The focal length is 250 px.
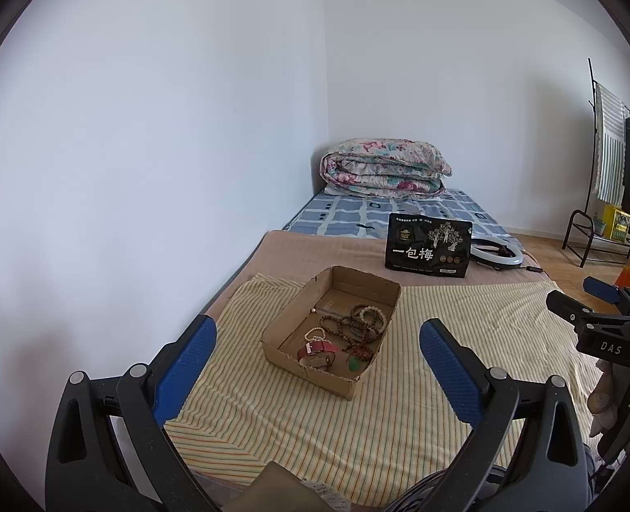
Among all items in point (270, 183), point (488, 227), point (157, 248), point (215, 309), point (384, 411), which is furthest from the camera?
point (488, 227)

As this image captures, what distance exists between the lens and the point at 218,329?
46.5 cm

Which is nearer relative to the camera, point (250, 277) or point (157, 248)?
point (157, 248)

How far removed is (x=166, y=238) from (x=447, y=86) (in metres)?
1.915

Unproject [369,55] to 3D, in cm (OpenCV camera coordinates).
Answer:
(38.6, -141.3, 132.7)

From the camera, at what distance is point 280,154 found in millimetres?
893

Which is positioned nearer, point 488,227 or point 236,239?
point 236,239

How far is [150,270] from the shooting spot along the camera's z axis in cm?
37.4

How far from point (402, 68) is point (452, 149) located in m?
0.695

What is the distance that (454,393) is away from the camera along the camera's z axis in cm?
7.3

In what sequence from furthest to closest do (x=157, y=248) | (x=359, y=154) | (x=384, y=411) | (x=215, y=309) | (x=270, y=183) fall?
(x=359, y=154)
(x=270, y=183)
(x=215, y=309)
(x=157, y=248)
(x=384, y=411)

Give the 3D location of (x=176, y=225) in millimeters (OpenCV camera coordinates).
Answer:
(-268, -57, 431)

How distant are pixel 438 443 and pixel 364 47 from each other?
2.040 m

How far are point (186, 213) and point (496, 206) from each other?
2091 mm

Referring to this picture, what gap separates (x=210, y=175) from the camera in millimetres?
516

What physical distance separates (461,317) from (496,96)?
6.025ft

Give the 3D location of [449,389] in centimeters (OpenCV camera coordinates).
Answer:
(5.2, 5.3, 7.8)

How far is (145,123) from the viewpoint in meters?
0.304

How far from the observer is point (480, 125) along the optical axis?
136.6 cm

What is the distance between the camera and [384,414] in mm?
303

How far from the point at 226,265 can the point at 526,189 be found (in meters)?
2.203

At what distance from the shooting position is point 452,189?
5.255ft

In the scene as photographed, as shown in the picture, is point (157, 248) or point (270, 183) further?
point (270, 183)
